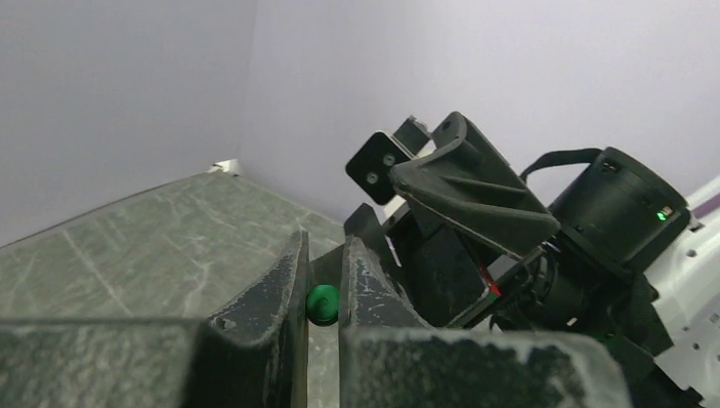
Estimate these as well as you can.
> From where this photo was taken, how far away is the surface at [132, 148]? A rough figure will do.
70 cm
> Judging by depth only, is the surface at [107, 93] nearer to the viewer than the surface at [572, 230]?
nope
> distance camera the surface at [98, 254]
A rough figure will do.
59 cm
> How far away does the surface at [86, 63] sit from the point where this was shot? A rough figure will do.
57 cm
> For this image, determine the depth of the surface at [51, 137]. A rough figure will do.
57 cm
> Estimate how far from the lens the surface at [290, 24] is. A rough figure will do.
79 cm
